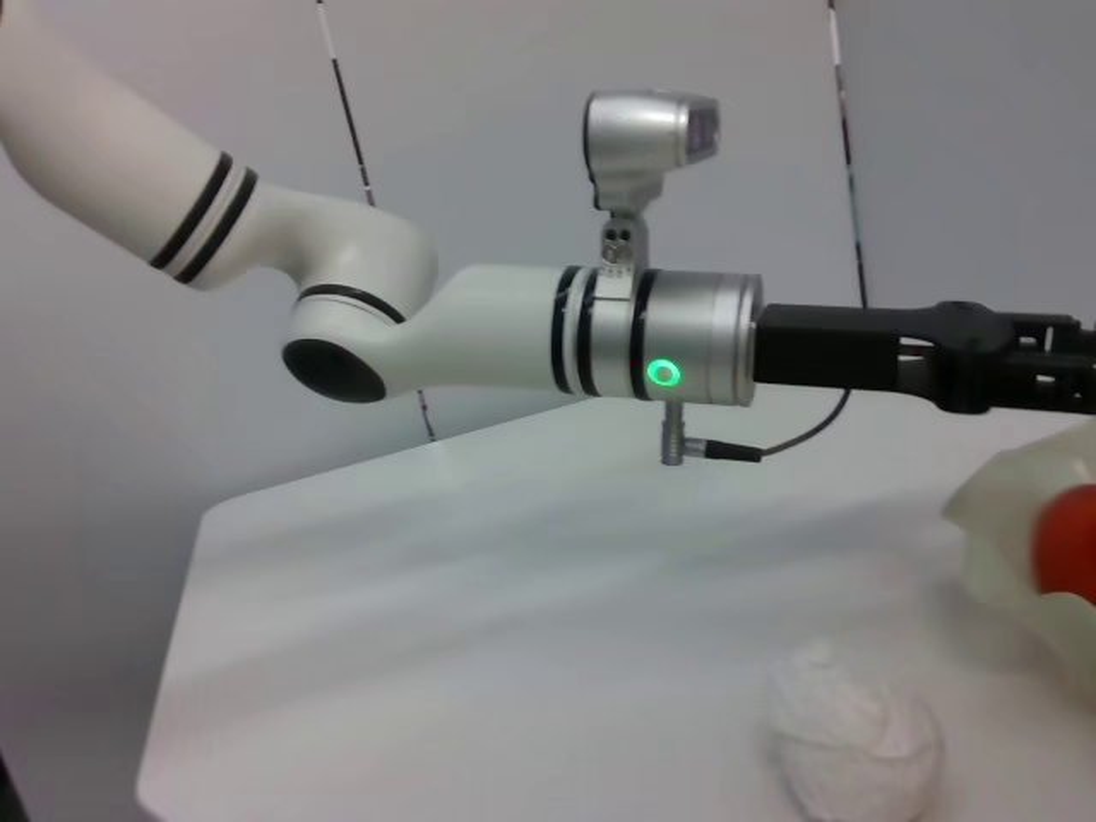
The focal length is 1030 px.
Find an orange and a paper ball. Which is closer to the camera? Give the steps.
Orange: at (1071, 540), depth ≈ 42.2 cm
Paper ball: at (855, 738), depth ≈ 38.1 cm
Compare the depths: 38.1 < 42.2
Answer: paper ball
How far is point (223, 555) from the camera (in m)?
0.721
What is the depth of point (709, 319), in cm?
42.9
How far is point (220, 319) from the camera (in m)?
0.816
